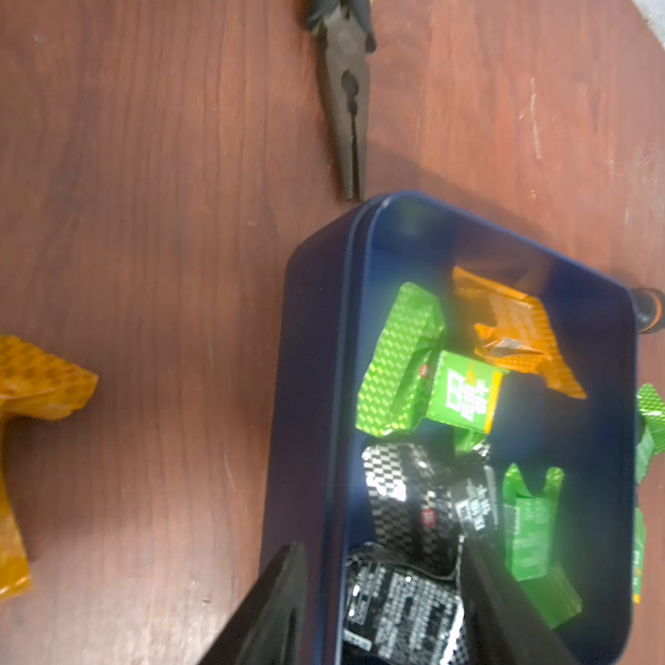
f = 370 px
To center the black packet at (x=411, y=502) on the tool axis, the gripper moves 1 cm to the right and 5 cm down.
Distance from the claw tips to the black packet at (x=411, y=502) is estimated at 8 cm.
